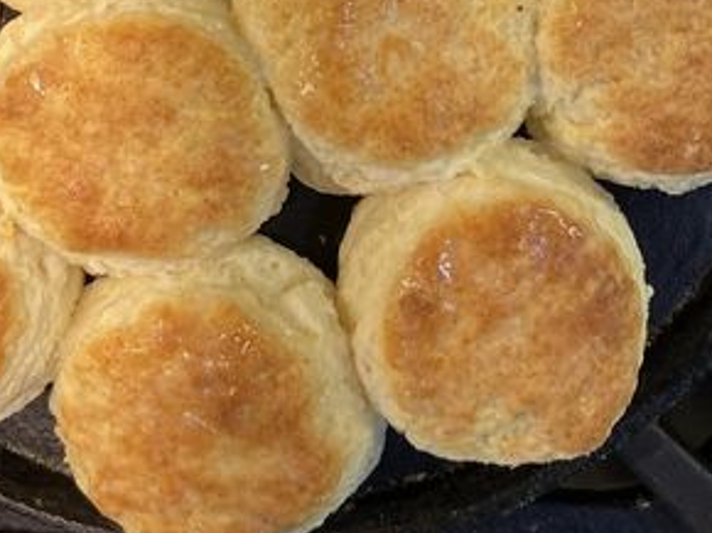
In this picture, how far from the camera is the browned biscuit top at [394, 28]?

41.9 centimeters

